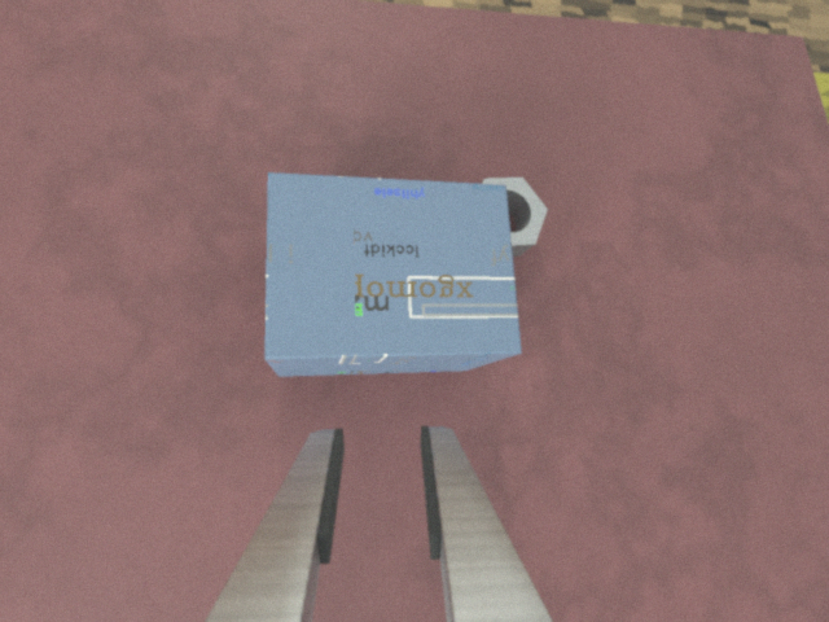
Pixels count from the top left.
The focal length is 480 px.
What is the fingertip distance to the box @ (387, 276)?
=> approx. 8.9 cm
How far is the nut @ (522, 213) from the end of the gripper fingers?
=> approx. 19.9 cm
Would the hand remain short of the surface at (463, 46) following a 10 cm forward move along its axis? Yes or no?
=> yes
The surface at (504, 515): how far above or below the gripper axis, as the wrist camera sees it?
=> 12.7 cm down
Please give the horizontal and the vertical move that line up the jaws with the surface at (463, 46).
=> 4.9 cm to the right, 9.6 cm up
